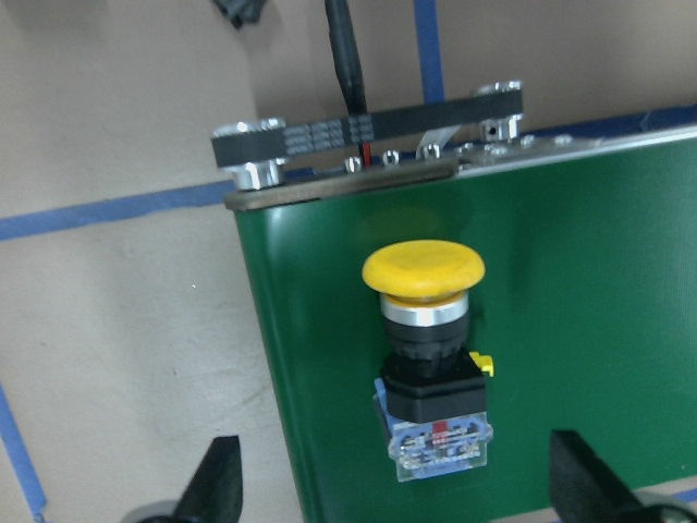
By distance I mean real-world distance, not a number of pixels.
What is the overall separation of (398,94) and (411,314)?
11.8cm

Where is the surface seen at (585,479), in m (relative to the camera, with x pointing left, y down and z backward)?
(-0.056, 0.052, -0.120)

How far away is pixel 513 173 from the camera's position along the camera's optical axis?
0.581ft

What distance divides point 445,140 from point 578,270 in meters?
0.071

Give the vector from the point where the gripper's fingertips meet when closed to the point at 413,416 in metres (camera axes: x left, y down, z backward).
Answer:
(-0.008, -0.006, -0.010)

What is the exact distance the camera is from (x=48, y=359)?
250 mm

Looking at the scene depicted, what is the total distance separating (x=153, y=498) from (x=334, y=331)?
0.174 metres

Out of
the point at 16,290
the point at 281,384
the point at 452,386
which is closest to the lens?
the point at 452,386

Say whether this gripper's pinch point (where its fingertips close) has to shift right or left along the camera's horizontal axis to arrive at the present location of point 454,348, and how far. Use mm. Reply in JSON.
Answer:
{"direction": "right", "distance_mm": 23}

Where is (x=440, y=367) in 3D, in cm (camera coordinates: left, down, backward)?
(-3.0, 3.5, -17.1)

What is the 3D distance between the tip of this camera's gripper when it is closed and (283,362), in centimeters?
5.1

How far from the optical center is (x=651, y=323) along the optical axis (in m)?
0.202

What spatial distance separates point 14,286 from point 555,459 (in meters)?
0.242

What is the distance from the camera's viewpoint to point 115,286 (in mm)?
244

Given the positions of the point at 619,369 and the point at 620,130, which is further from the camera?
the point at 620,130

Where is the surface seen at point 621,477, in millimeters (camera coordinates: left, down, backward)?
(-117, 93, -218)

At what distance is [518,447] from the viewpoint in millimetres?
209

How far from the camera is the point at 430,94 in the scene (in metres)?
0.236

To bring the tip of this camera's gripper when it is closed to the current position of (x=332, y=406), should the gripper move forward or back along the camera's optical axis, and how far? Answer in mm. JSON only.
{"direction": "forward", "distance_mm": 34}

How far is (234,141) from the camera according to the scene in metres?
0.164

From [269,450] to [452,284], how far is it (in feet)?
0.562

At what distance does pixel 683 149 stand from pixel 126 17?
0.745 feet

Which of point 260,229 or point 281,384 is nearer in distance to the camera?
point 260,229

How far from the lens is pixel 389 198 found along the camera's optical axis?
0.174m

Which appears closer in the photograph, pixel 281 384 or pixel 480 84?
pixel 281 384

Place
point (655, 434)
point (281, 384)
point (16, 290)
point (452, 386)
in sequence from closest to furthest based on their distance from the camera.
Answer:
point (452, 386), point (281, 384), point (655, 434), point (16, 290)

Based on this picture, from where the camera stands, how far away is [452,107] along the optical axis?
0.623 feet
